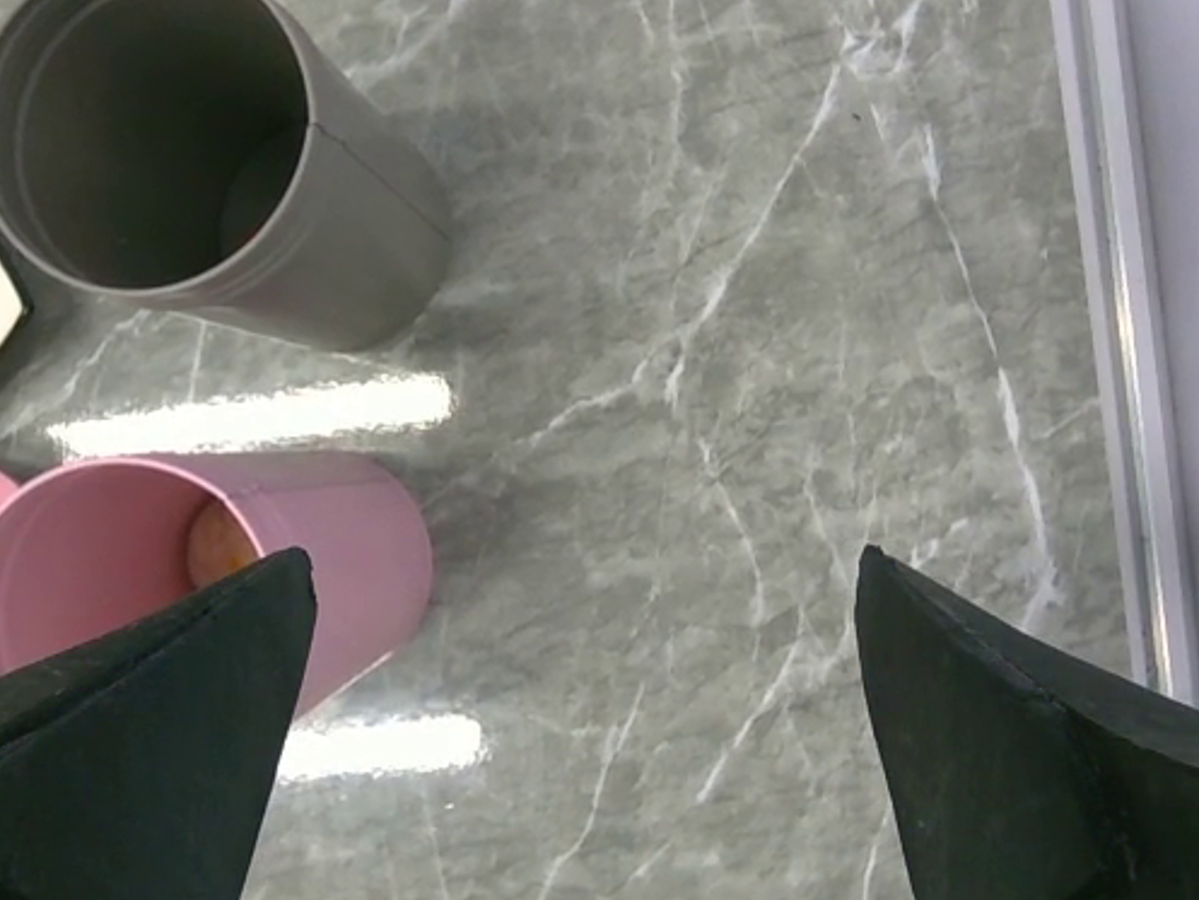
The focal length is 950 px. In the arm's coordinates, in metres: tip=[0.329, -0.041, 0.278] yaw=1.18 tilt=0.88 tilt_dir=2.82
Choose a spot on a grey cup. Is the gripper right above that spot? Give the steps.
Grey cup: pixel (177, 158)
Going straight down, the gripper lands at: (664, 499)
Gap right in the image ≈ -0.187 m
Gap up in the image ≈ 0.136 m
Image right, in the arm's axes = (cos(yaw), sin(yaw)) = (cos(1.18), sin(1.18)) = (0.381, 0.925)
Image up, in the arm's axes = (-sin(yaw), cos(yaw)) = (-0.925, 0.381)
Move = gap right × image right + gap up × image up = -0.187 × (0.381, 0.925) + 0.136 × (-0.925, 0.381) = (-0.197, -0.121) m
Goal = tip + move = (0.329, -0.041) + (-0.197, -0.121) = (0.132, -0.162) m
Length of the move = √((-0.197)² + (-0.121)²) = 0.231 m
Lined up (within 0.02 m)? 0.231 ≥ 0.02, so no
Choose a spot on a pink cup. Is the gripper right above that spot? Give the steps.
Pink cup: pixel (80, 556)
Going straight down, the gripper lands at: (664, 499)
Gap right in the image ≈ -0.197 m
Gap up in the image ≈ -0.015 m
Image right, in the arm's axes = (cos(yaw), sin(yaw)) = (cos(1.18), sin(1.18)) = (0.381, 0.925)
Image up, in the arm's axes = (-sin(yaw), cos(yaw)) = (-0.925, 0.381)
Move = gap right × image right + gap up × image up = -0.197 × (0.381, 0.925) + (-0.015) × (-0.925, 0.381) = (-0.061, -0.188) m
Goal = tip + move = (0.329, -0.041) + (-0.061, -0.188) = (0.268, -0.229) m
Length of the move = √((-0.061)² + (-0.188)²) = 0.198 m
Lined up (within 0.02 m)? 0.198 ≥ 0.02, so no
